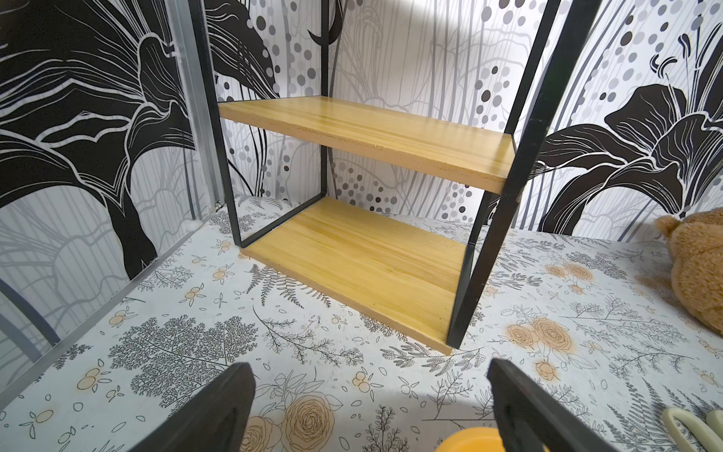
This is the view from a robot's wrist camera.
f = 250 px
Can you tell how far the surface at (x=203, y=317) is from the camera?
260 mm.
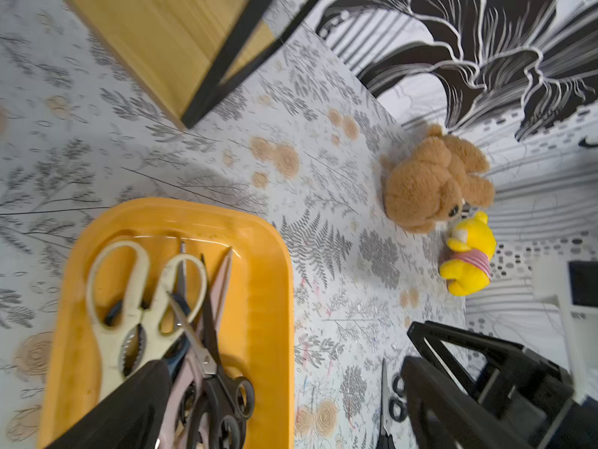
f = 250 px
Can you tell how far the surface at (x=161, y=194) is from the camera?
227 mm.
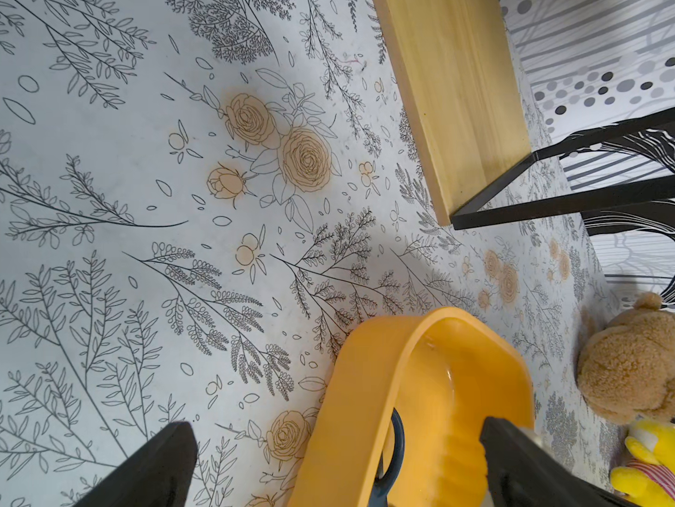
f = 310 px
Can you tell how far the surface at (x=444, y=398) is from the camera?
272 mm.
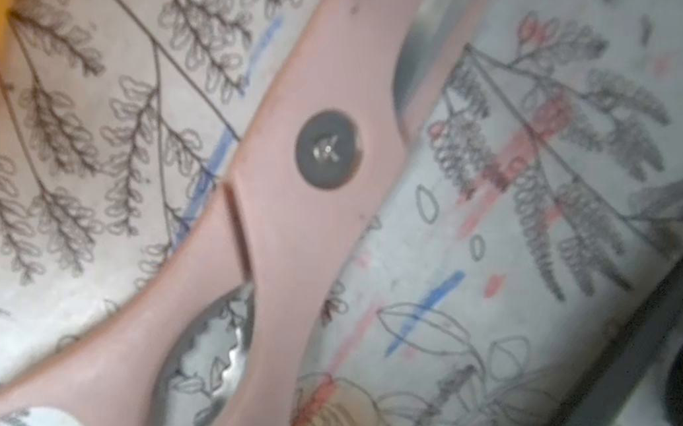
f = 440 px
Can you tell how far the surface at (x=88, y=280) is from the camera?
78 mm.
